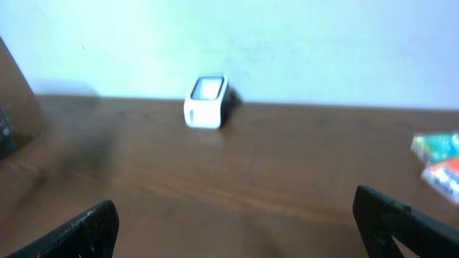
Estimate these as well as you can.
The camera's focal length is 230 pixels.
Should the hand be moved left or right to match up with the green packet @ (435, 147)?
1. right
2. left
1.
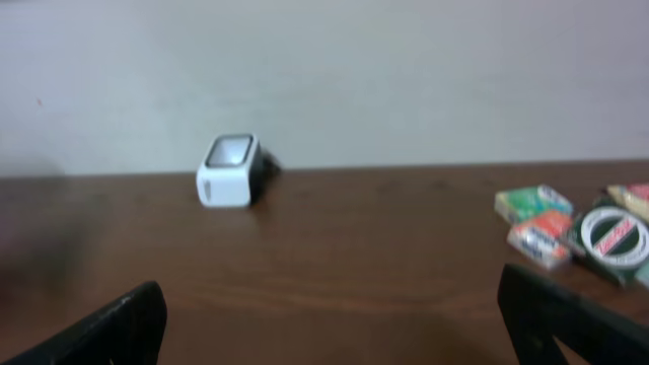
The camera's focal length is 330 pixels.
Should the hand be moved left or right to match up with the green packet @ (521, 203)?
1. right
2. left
1.
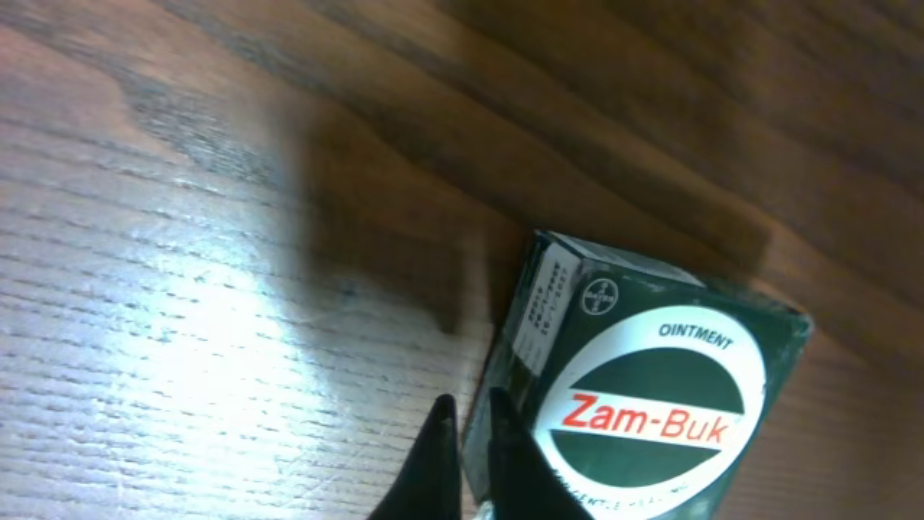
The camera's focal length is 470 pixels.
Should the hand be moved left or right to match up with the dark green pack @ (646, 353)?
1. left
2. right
2.
